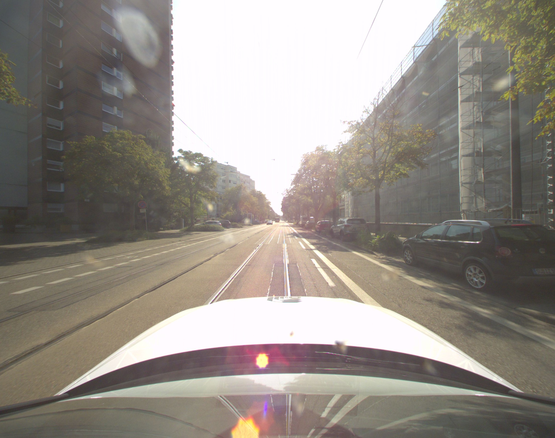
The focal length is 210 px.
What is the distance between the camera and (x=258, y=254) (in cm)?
898

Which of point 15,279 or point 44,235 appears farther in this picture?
point 44,235

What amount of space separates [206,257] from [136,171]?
408 inches

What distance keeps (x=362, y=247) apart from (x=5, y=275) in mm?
13355

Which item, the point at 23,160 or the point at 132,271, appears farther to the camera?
the point at 23,160

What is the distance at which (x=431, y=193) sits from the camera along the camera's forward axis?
22903 millimetres

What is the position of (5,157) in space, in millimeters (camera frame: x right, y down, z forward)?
(-41534, -9003, 31298)

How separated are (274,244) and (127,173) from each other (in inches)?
449

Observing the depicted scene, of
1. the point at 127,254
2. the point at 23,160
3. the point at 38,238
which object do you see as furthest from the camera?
the point at 23,160

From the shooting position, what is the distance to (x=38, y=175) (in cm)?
2709

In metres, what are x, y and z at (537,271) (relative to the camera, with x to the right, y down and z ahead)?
(5.01, 1.03, 4.07)

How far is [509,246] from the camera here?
166 inches

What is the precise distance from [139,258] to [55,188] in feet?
104

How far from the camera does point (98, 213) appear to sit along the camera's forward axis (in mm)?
27704

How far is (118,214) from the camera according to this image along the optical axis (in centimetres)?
2972

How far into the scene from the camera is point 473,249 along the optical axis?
4682 mm

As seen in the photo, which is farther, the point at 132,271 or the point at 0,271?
the point at 0,271

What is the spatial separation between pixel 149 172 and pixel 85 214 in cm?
1880

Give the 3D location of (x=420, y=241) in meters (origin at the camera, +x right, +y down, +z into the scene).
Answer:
(4.32, 0.72, 6.46)

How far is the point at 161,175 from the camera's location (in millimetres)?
17083

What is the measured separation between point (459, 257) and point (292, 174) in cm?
2269

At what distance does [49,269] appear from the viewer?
23.6 ft

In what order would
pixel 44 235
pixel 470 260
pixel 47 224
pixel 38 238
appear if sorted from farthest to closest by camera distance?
pixel 47 224, pixel 44 235, pixel 38 238, pixel 470 260
